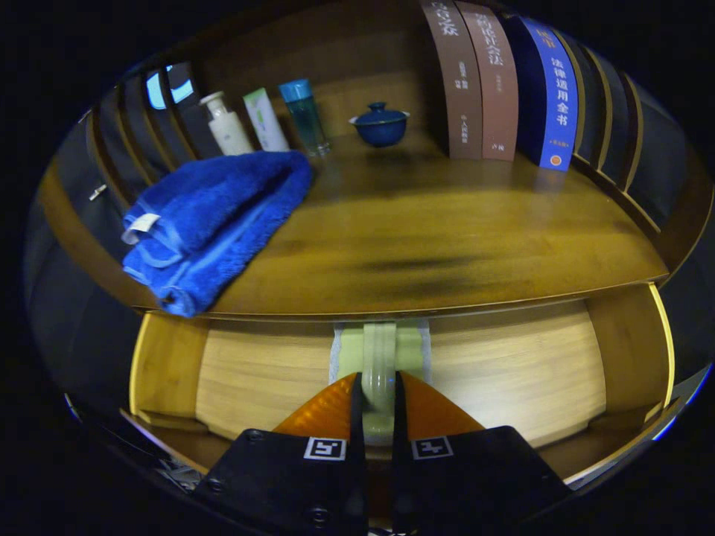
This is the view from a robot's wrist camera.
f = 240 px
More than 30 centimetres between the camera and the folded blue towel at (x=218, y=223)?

no

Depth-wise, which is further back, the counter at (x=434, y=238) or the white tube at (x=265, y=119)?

The white tube sits farther back.

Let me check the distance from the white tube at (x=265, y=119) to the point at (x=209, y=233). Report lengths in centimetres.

Best guess: 21.9 centimetres.

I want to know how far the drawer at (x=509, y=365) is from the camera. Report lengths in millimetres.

It's about 181 millimetres away.

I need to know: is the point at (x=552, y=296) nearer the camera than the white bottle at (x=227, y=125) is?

yes

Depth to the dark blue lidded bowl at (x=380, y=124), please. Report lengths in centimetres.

It's 23.1 centimetres away.

